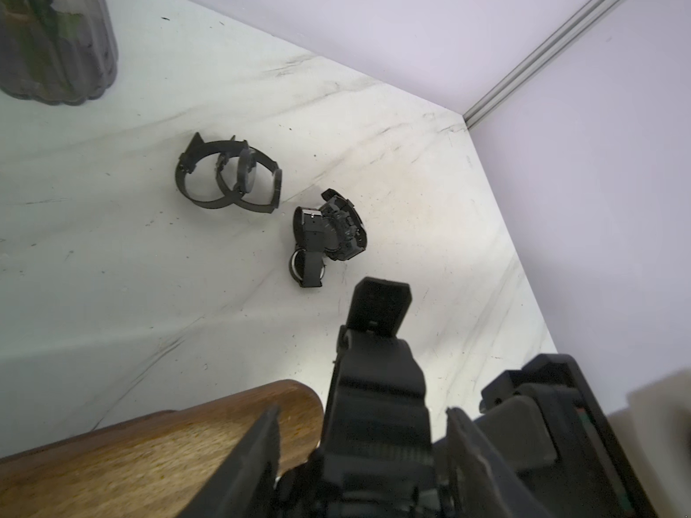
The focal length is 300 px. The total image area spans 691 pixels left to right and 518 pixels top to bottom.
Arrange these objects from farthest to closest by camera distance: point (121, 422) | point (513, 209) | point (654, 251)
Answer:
point (513, 209) > point (654, 251) > point (121, 422)

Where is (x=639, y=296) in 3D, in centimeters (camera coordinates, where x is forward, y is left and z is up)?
(52.4, -55.7, -6.6)

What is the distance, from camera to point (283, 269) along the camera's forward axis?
0.324m

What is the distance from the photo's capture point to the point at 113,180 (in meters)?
0.268

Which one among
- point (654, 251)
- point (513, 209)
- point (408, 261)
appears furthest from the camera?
point (513, 209)

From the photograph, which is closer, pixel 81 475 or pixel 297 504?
pixel 297 504

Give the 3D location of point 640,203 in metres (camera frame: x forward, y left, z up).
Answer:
(0.514, -0.549, 0.097)

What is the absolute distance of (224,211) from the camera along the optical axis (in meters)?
0.312

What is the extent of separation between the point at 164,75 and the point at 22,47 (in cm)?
11.5

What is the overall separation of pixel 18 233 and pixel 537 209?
0.796 m

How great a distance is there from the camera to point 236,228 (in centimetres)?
31.2

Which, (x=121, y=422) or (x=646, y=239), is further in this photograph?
(x=646, y=239)

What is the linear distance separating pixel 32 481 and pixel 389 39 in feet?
2.029

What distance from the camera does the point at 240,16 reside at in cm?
42.2

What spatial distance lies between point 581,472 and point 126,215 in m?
0.328

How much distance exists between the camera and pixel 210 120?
33.8 centimetres

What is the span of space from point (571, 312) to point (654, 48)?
47.8cm

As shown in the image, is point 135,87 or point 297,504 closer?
point 297,504

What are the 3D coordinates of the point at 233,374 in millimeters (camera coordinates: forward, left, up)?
(265, 95, -93)

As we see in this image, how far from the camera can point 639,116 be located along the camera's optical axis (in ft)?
1.664

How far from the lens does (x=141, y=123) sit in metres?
0.297

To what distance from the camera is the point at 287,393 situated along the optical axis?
0.647ft

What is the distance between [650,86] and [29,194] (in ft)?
2.809
